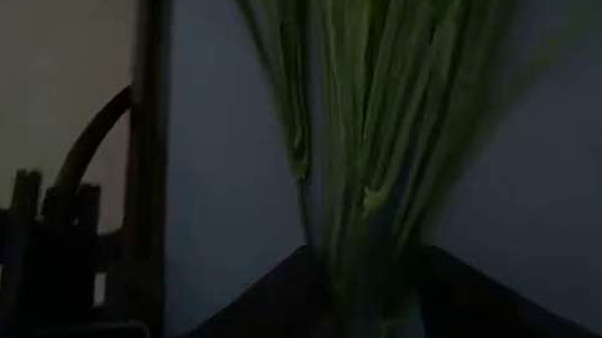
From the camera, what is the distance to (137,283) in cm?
12.2

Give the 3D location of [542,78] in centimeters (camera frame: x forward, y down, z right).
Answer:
(9.5, -2.2, 5.8)

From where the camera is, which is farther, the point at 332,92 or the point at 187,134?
the point at 187,134

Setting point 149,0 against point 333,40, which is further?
point 149,0

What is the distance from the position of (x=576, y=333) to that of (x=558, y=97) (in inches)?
2.30

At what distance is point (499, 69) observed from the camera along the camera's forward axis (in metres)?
0.10

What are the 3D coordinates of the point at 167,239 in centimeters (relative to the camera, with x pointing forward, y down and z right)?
(12.8, 2.2, -4.1)

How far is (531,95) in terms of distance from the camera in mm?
95

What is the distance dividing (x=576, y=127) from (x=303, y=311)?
0.245 ft

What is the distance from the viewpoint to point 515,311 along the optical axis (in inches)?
2.57

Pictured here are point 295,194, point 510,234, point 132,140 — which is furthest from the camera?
point 132,140

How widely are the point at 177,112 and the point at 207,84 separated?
0.01m

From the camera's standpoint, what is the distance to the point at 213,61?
13.3cm

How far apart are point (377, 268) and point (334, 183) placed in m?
0.02

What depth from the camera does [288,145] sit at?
0.11 m

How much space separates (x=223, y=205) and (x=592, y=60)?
0.10m

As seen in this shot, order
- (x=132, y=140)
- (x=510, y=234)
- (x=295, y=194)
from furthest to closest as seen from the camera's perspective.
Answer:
(x=132, y=140), (x=295, y=194), (x=510, y=234)

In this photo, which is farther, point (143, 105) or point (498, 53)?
point (143, 105)

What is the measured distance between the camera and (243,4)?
134mm

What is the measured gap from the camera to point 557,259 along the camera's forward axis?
87 millimetres

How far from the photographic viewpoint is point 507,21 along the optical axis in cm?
10.0

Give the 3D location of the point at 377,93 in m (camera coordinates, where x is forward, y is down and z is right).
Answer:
(0.101, -0.019, 0.019)

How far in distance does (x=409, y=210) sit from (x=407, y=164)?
0.45 inches
